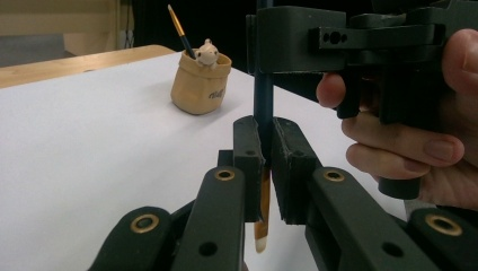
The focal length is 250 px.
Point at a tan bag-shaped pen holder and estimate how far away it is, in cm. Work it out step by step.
Position in the image: (197, 92)
Opposite edges: (174, 76), (225, 88)
Size in pixels = √((225 - 174)² + (88 - 76)²) = 52 px
True size ≈ 7.5 cm
Depth = focal length · true size / size in pixels = 250 · 7.5 / 52 = 36.1 cm
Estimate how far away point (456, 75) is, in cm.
10.2
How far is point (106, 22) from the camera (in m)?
1.625
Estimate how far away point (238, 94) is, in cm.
46.1
